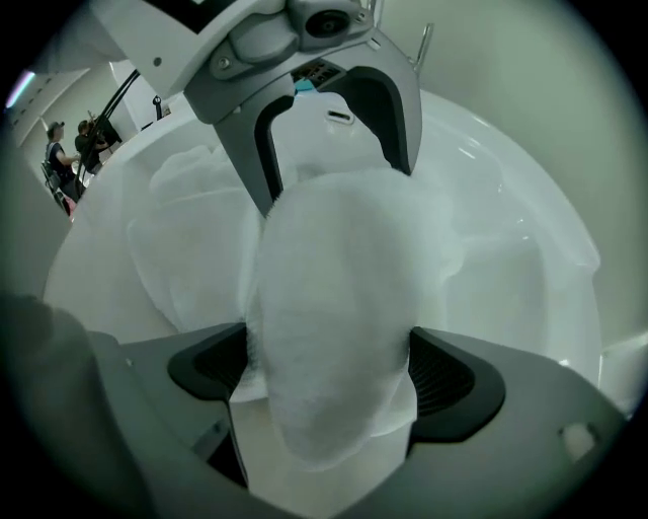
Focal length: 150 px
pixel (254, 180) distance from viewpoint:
0.09 m
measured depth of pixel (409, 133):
0.08 m
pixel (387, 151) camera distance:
0.10 m
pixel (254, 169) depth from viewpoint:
0.08 m
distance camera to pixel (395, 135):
0.09 m
